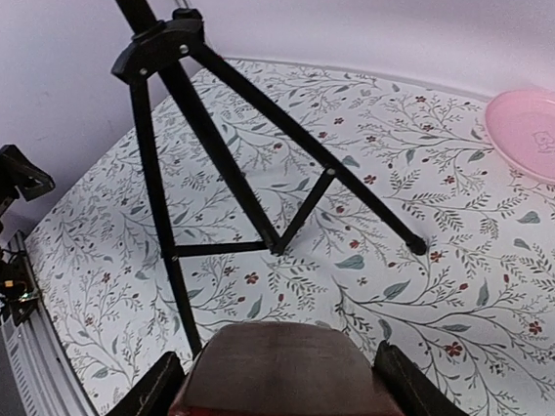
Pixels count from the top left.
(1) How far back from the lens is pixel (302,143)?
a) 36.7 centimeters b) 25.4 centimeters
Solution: b) 25.4 centimeters
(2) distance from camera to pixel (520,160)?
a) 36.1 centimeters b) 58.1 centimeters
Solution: a) 36.1 centimeters
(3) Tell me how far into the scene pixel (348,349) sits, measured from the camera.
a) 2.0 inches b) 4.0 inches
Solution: b) 4.0 inches
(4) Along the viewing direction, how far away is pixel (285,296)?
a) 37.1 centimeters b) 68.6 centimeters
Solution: a) 37.1 centimeters
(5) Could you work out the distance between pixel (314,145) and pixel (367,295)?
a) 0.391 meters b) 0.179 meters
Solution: b) 0.179 meters
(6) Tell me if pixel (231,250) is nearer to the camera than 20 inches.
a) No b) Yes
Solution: b) Yes
